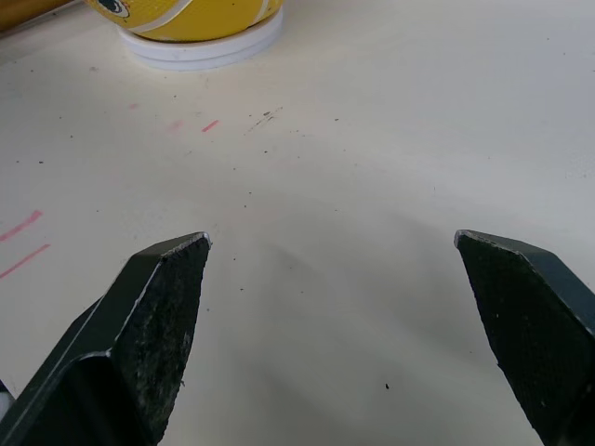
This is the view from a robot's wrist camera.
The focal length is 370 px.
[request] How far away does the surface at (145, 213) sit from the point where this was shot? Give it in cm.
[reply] Approximately 16.3 cm
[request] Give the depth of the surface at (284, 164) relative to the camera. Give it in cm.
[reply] Approximately 17.8 cm
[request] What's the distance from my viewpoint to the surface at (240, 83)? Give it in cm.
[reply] Approximately 22.8 cm
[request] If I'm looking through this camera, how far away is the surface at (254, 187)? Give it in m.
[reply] Approximately 0.169 m
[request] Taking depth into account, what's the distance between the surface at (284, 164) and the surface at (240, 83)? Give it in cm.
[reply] Approximately 8.2 cm
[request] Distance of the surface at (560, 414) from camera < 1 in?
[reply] Nope
